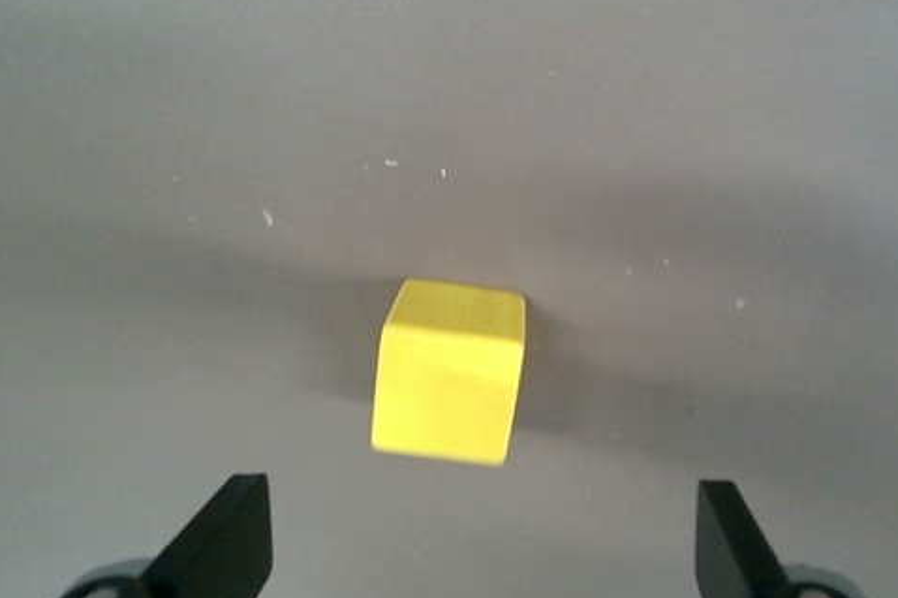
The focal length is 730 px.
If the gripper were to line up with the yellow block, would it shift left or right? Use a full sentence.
In this image, the yellow block sits on the gripper's left.
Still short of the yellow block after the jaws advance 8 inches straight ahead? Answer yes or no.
No
